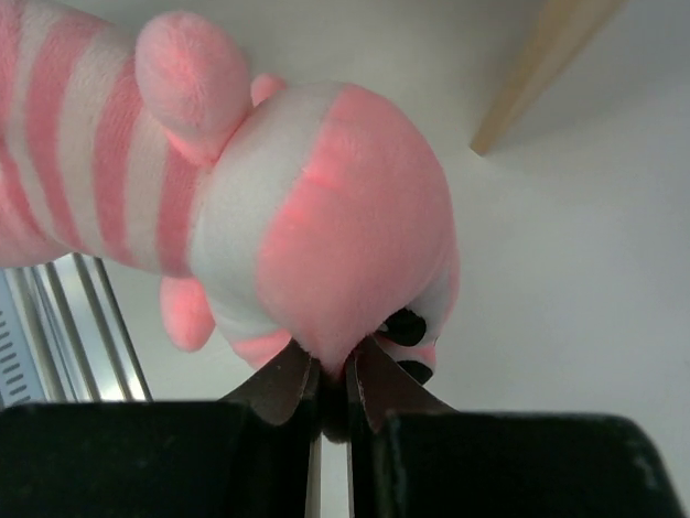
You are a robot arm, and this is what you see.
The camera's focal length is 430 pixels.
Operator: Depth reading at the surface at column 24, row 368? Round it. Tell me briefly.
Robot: It's about 16 in away.
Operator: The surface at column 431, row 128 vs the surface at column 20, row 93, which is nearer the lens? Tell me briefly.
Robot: The surface at column 20, row 93, it seems.
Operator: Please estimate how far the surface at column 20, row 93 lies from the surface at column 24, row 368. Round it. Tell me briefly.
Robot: I'd say 15 in.
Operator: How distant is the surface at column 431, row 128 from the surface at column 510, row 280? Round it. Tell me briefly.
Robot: Looks like 6 in.
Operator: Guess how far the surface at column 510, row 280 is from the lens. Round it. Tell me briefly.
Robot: Estimated at 15 in.
